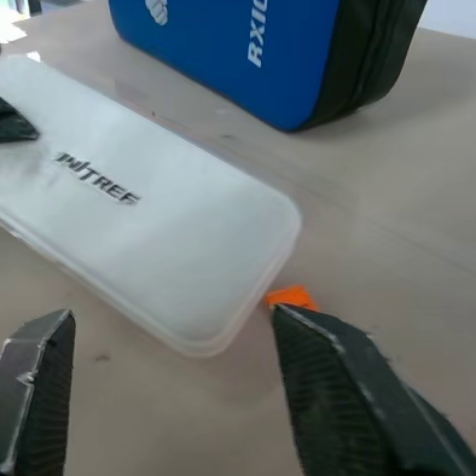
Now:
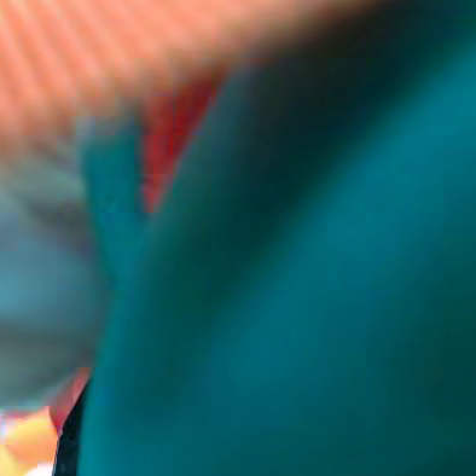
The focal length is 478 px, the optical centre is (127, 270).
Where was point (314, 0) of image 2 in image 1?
out of view
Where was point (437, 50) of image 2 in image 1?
out of view
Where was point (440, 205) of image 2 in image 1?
out of view
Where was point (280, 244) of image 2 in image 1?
out of view
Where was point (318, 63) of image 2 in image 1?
out of view
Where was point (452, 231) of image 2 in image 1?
out of view
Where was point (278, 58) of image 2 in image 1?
out of view
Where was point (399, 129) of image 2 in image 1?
out of view
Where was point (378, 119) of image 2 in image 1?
out of view
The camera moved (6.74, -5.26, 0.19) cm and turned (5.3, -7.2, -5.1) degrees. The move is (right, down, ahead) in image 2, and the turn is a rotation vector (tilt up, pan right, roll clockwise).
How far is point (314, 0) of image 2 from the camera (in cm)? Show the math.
Match in image 1: out of view, so can't triangulate
Depth: about 4.7 cm
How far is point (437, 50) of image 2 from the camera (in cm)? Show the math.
Match in image 1: out of view, so can't triangulate
Depth: about 4.7 cm
